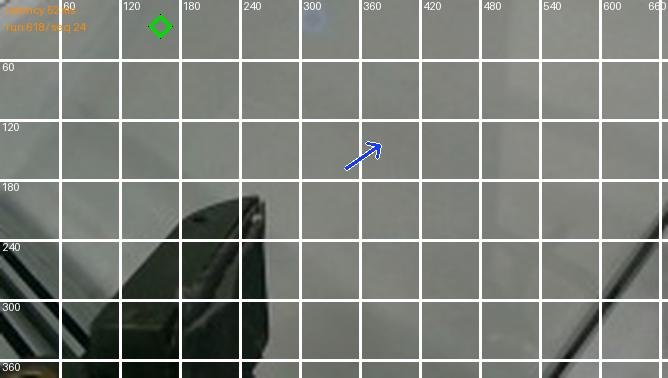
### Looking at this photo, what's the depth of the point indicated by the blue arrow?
roughly 5.9 inches

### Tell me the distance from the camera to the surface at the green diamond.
roughly 8.2 inches

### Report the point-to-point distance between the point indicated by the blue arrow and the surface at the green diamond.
roughly 3.6 inches

